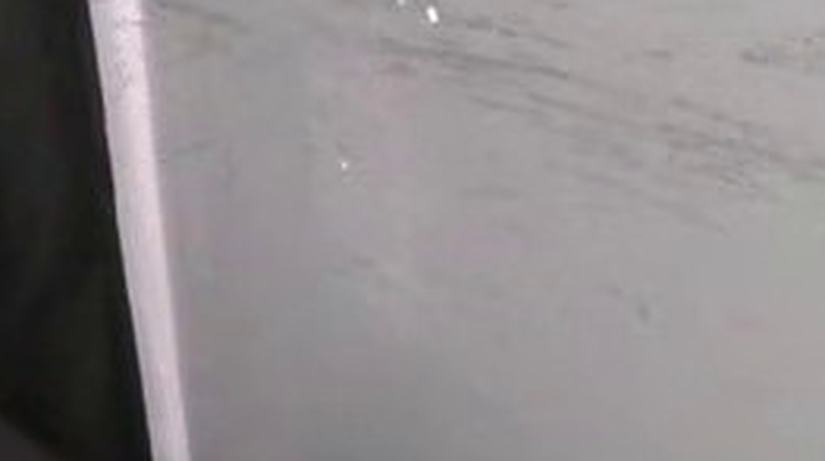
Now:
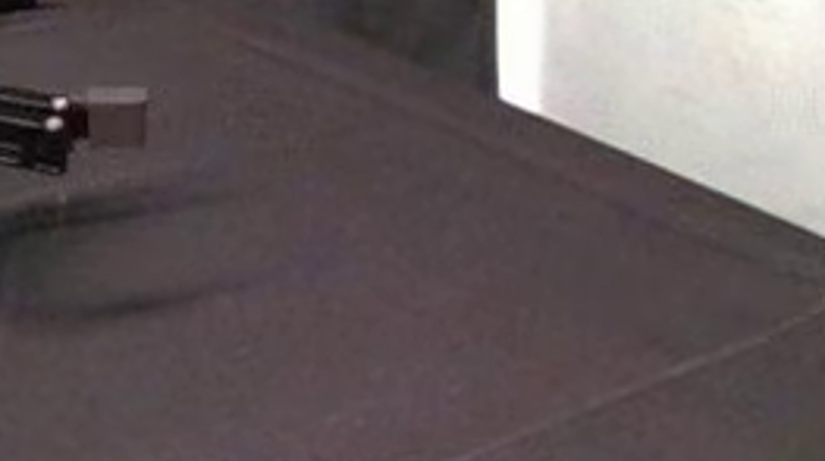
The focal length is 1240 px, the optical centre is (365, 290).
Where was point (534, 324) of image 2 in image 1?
out of view
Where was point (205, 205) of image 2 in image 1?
out of view
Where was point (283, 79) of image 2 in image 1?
out of view
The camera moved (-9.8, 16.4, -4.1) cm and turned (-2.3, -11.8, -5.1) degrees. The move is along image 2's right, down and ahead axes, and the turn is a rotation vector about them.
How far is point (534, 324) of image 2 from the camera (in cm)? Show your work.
Match in image 1: out of view, so can't triangulate
Depth by eye: about 44.8 cm
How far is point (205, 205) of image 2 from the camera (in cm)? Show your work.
Match in image 1: out of view, so can't triangulate
Depth by eye: about 55.6 cm
